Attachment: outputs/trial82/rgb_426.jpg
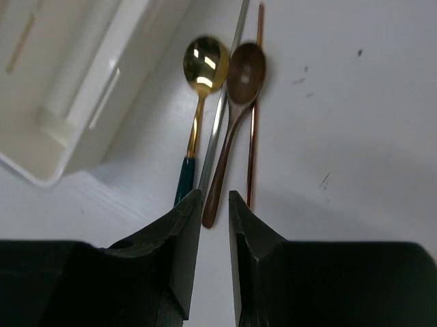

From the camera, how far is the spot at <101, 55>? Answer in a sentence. The distance between the lens and the spot at <101, 55> is 24.5 cm.
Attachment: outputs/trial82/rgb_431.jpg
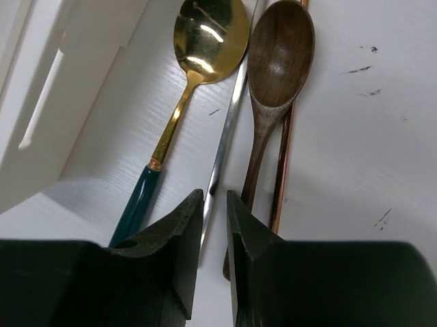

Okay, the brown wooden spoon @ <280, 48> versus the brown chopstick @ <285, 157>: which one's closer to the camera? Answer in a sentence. Looking at the brown wooden spoon @ <280, 48> and the brown chopstick @ <285, 157>, the camera sits closer to the brown wooden spoon.
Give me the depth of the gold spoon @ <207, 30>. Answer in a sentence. The image puts the gold spoon @ <207, 30> at a depth of 13.6 cm.
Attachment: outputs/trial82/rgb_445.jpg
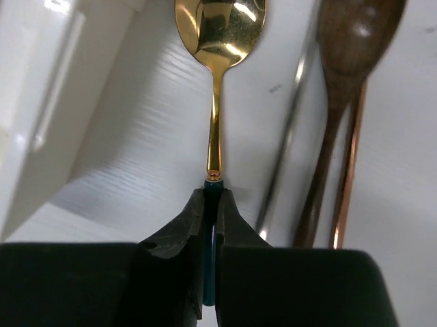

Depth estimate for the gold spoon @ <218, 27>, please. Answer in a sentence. The gold spoon @ <218, 27> sits 12.2 cm from the camera.
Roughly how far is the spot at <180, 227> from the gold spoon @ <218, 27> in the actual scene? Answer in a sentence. The actual distance between the spot at <180, 227> and the gold spoon @ <218, 27> is close to 9.0 cm.
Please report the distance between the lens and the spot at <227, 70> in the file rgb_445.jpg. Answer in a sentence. The spot at <227, 70> in the file rgb_445.jpg is at a depth of 13.1 cm.
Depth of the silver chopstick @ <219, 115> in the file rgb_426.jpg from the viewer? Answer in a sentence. The range from the camera to the silver chopstick @ <219, 115> in the file rgb_426.jpg is 23.4 cm.
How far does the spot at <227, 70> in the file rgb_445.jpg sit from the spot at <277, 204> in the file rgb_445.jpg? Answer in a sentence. The distance of the spot at <277, 204> in the file rgb_445.jpg from the spot at <227, 70> in the file rgb_445.jpg is about 7.9 cm.
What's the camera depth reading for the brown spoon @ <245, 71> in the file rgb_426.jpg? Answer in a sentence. The depth of the brown spoon @ <245, 71> in the file rgb_426.jpg is 21.2 cm.
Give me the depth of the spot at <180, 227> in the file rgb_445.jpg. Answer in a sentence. The z-distance from the camera to the spot at <180, 227> in the file rgb_445.jpg is 9.0 cm.
